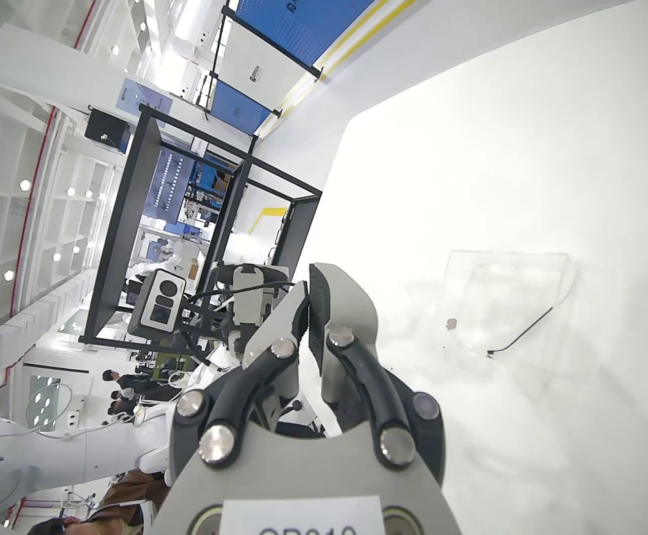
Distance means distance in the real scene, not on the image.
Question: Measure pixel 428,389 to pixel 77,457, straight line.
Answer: roughly 0.525 m

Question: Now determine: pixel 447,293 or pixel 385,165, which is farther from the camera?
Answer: pixel 385,165

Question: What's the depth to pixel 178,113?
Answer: roughly 3.170 m

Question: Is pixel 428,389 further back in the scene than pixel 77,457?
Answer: no

